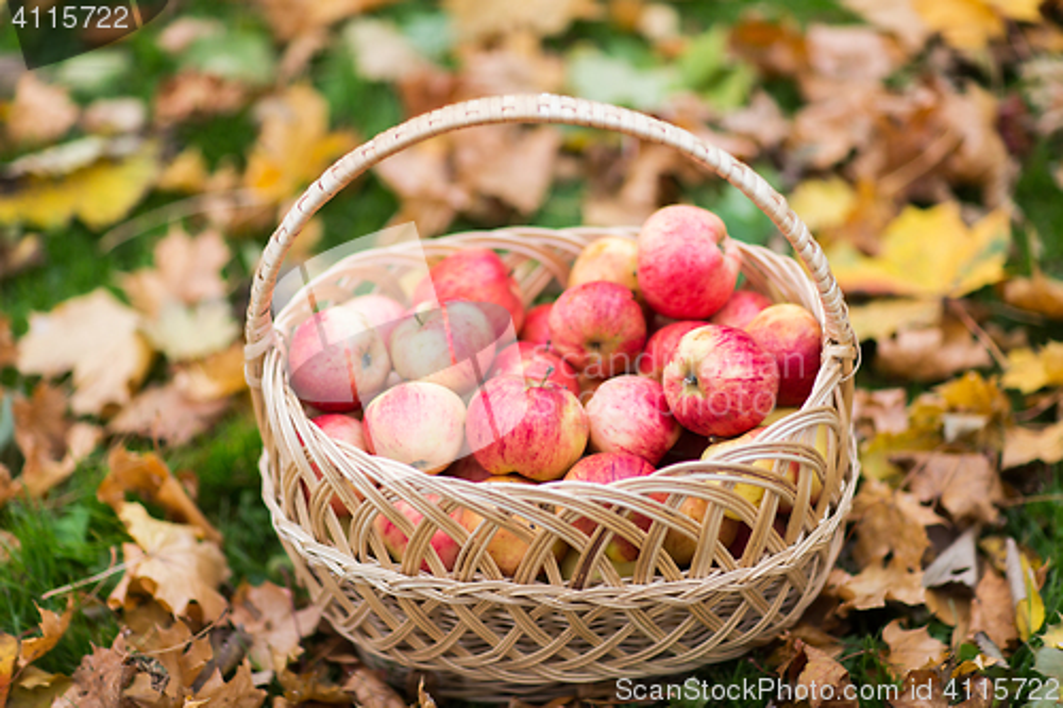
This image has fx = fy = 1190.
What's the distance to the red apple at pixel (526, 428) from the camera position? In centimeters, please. approximately 71 cm
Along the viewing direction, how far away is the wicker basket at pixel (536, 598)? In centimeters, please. approximately 67 cm
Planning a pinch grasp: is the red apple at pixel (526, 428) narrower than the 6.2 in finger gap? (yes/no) yes
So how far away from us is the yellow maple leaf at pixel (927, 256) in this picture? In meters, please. approximately 0.99 m
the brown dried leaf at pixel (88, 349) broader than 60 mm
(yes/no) yes
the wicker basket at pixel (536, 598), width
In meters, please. approximately 0.35 m
